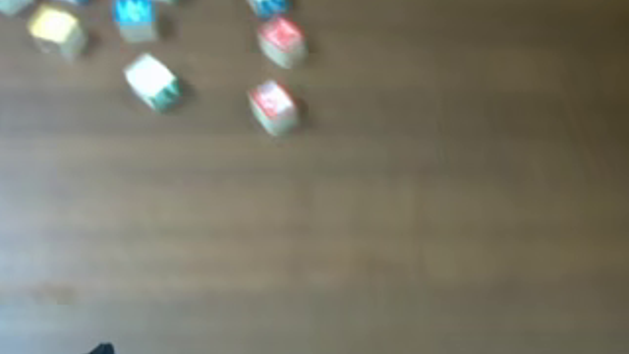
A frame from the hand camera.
Please report the distance between the lens and the spot at pixel <348, 109>.
A) 637 mm
B) 171 mm
C) 331 mm
D) 1229 mm
Answer:
A)
Let me check the distance from the spot at pixel <348, 109> to the spot at pixel <466, 132>.
A) 70 mm
B) 40 mm
C) 120 mm
D) 23 mm
Answer:
C)
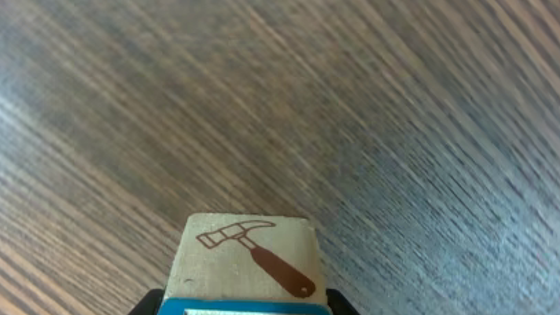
Please report the distance between the lens and the spot at pixel <428, 255>.
A) 111 mm
B) 66 mm
Answer:
A)
Let me check the distance from the spot at pixel <402, 90> to the spot at pixel <432, 36>.
Answer:
12 mm
